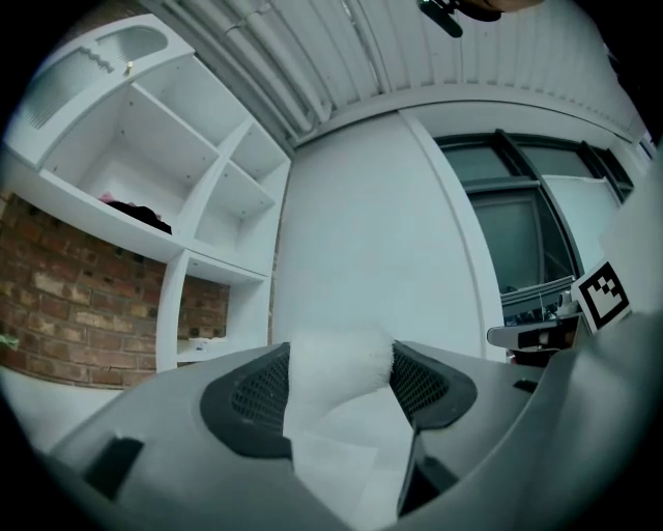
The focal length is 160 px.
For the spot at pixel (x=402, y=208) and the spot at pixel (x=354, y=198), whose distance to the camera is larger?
The spot at pixel (x=354, y=198)

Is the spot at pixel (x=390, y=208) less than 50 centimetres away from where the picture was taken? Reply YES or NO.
NO

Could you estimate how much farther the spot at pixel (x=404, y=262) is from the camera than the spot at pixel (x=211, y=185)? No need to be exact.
32 centimetres

